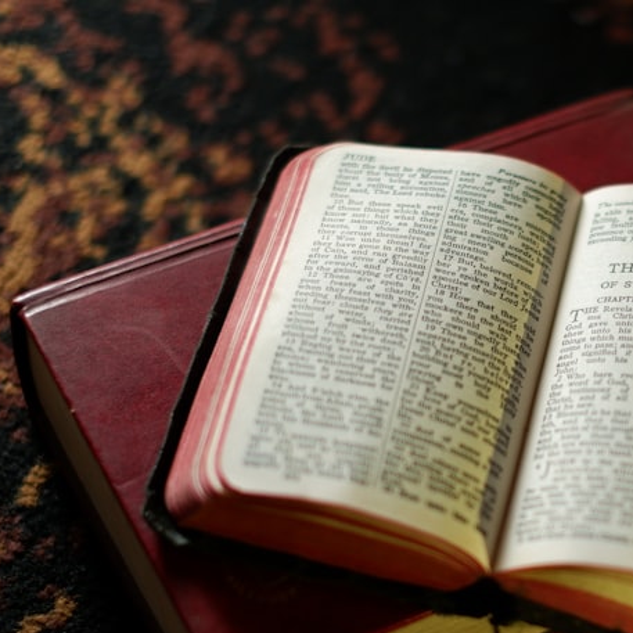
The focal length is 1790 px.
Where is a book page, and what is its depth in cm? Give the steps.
Pixel: (400, 340)
Edge pixels: (338, 506), (471, 153)
Apparent size = √((471 − 338)² + (506 − 153)²) = 377 px
Actual size ≈ 9.6 cm
Distance = focal length × actual size ÷ apparent size = 1790 × 9.6 ÷ 377 = 45.6 cm
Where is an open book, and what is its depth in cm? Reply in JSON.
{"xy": [529, 394], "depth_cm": 46.1}
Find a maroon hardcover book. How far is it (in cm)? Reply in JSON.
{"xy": [262, 607], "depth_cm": 45.3}
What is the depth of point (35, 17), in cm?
63.8
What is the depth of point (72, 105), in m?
0.619
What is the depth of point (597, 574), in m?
0.438
